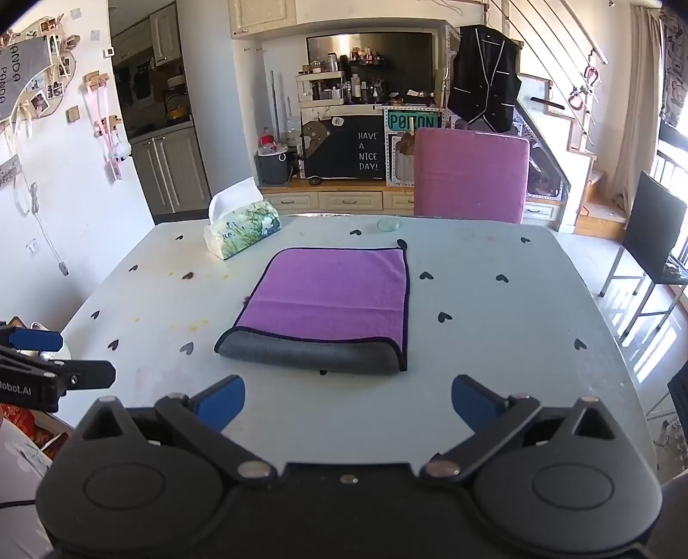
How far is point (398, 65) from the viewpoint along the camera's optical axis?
197.8 cm

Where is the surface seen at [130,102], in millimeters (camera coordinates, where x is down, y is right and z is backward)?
(-2060, -2318, -2295)

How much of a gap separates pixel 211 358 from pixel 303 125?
6.984 ft

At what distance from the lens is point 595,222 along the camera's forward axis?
205.0cm

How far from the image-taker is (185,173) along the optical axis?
2.37 meters

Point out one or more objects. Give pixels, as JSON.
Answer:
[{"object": "black chair", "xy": [658, 232]}]

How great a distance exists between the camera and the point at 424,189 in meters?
1.93

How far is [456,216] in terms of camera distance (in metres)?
2.01

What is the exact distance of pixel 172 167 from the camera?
233.2cm

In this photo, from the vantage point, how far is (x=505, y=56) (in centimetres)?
141.1

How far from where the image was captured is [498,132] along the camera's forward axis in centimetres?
176.5

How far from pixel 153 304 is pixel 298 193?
1.94 meters

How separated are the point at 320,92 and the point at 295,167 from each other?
0.69 metres

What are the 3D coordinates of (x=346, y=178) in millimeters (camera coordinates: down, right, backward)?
(-915, -35, -2339)

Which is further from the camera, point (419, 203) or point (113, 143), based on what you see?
point (419, 203)

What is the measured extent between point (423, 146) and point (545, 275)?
1.48 metres

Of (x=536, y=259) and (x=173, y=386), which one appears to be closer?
(x=173, y=386)

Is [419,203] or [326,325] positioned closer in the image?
[326,325]
